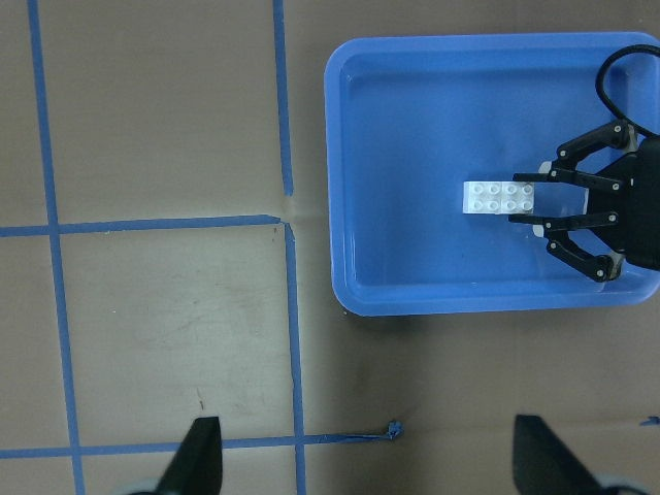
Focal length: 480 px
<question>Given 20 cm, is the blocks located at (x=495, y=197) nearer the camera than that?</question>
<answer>no</answer>
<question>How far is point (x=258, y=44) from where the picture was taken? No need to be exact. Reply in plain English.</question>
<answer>The range from the camera to point (x=258, y=44) is 47 cm.</answer>
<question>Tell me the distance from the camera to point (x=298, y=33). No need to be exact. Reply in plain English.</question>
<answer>The depth at point (x=298, y=33) is 47 cm.</answer>
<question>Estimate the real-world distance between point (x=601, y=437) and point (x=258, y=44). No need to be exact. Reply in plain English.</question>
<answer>The segment joining point (x=601, y=437) and point (x=258, y=44) has a length of 55 cm.</answer>
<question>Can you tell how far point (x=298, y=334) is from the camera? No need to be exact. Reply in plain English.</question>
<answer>The range from the camera to point (x=298, y=334) is 51 cm.</answer>
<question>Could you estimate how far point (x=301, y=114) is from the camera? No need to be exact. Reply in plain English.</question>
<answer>The depth of point (x=301, y=114) is 48 cm.</answer>
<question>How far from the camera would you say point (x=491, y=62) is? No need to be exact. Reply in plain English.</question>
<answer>The distance from the camera to point (x=491, y=62) is 47 cm.</answer>
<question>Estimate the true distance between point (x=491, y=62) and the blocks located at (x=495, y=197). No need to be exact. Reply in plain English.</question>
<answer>The Euclidean distance from point (x=491, y=62) to the blocks located at (x=495, y=197) measures 13 cm.</answer>
